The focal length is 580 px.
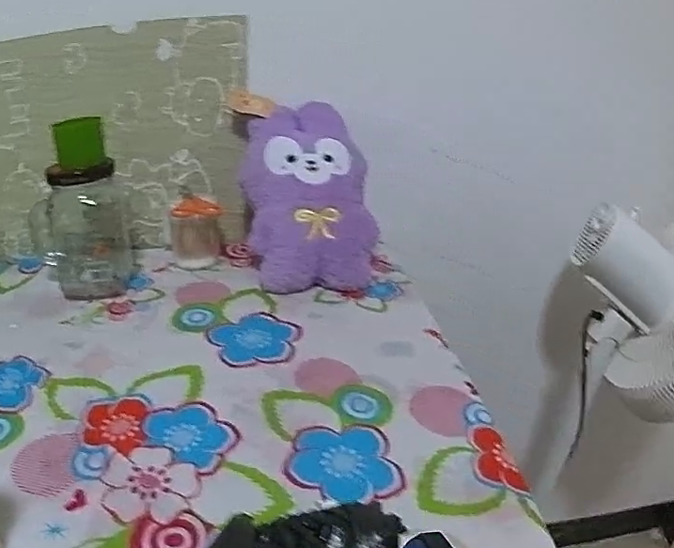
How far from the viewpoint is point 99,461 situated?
0.355 m

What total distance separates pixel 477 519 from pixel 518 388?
0.627 m

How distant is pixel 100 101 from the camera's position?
0.629m

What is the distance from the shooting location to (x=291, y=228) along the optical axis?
0.592 metres

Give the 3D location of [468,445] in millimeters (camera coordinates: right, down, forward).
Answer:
(101, 119, 405)

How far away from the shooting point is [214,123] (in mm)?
671

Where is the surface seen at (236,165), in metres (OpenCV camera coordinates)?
(-0.118, -0.133, 0.697)

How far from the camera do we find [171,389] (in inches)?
17.20

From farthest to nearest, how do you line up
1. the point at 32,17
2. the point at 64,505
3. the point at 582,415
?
the point at 582,415
the point at 32,17
the point at 64,505

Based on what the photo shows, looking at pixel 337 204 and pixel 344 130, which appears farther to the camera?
pixel 344 130

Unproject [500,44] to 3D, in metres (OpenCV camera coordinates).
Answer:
(0.227, -0.299, 0.697)

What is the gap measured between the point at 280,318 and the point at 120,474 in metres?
0.243

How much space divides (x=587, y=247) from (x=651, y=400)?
0.203 meters

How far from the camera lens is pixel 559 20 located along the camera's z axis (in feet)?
2.282

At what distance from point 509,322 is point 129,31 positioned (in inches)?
26.00

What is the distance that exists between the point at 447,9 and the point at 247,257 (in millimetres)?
405

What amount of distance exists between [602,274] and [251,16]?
50.8 cm

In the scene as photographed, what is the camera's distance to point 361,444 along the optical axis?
1.303 feet

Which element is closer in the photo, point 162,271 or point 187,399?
point 187,399

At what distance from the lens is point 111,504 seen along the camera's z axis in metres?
0.321

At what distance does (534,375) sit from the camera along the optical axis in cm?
92.4

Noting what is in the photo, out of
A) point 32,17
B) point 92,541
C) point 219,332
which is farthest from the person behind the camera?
point 32,17

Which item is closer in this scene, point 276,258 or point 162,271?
point 276,258
